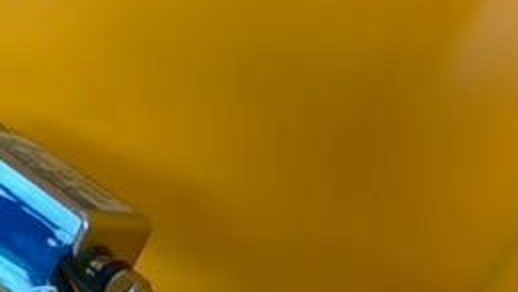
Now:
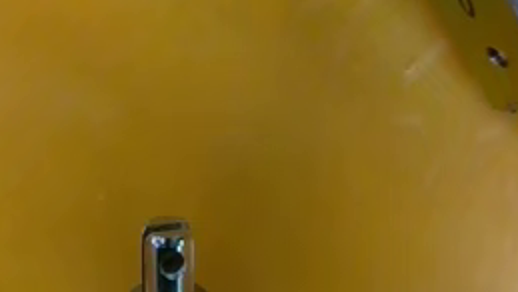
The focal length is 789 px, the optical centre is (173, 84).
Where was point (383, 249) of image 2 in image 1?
[108, 21]
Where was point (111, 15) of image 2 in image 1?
out of view
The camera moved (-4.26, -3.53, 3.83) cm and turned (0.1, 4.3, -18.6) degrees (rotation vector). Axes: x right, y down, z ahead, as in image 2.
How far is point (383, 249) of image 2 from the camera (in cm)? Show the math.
In image 1: (108, 21)
Lens distortion: small
Without the rotation = (108, 21) rotated by (-0.1, -4.3, 18.6) degrees = (73, -5)
Shift in x = 73 - 383 = -310 px
Pixels from centre = 73 - 173 = -100 px
Depth = (focal length × move right - pixels from centre × move ahead) / shift = (789 × (-4.26) - (-100) × 3.83) / (-310) = (-3361.14 - (-383)) / (-310) = -2978.14 / (-310) = 9.6 cm
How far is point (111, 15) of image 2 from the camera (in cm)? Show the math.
In image 1: out of view, so can't triangulate
Depth by eye ≈ 8.6 cm
